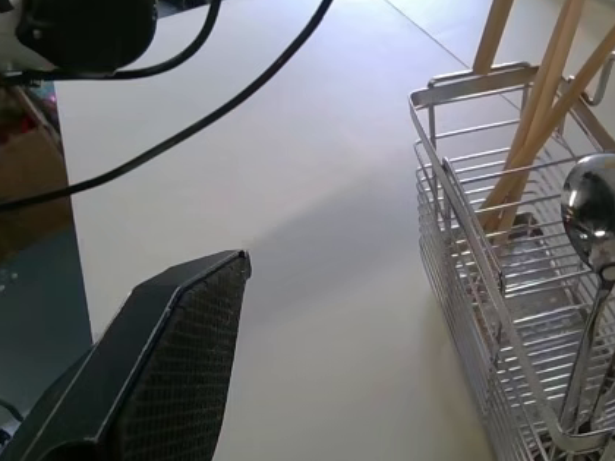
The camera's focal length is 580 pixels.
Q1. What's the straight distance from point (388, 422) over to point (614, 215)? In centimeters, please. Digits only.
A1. 17.8

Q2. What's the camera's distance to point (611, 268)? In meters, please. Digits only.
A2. 0.211

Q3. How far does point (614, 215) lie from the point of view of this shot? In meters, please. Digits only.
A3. 0.207

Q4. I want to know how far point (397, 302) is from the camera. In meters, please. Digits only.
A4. 0.385

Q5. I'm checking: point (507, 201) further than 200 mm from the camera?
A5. yes

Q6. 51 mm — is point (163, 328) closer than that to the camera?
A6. no

